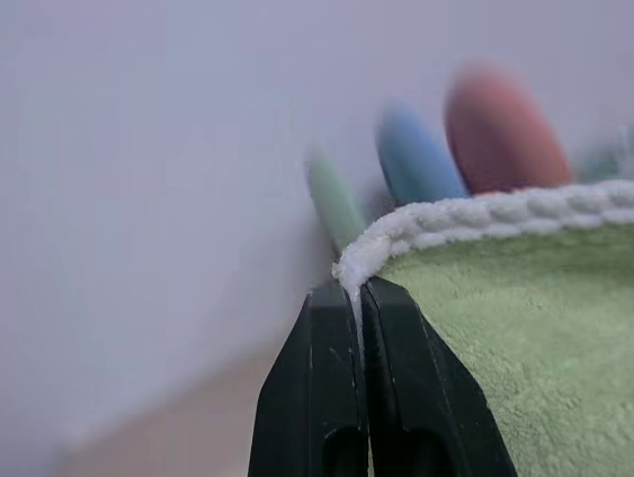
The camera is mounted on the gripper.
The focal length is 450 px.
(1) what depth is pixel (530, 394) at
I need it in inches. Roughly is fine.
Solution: I'd estimate 3 in.
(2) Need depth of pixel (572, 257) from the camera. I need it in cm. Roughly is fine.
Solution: Approximately 10 cm.
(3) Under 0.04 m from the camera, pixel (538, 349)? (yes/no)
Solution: no
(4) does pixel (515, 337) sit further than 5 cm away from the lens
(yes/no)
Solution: yes
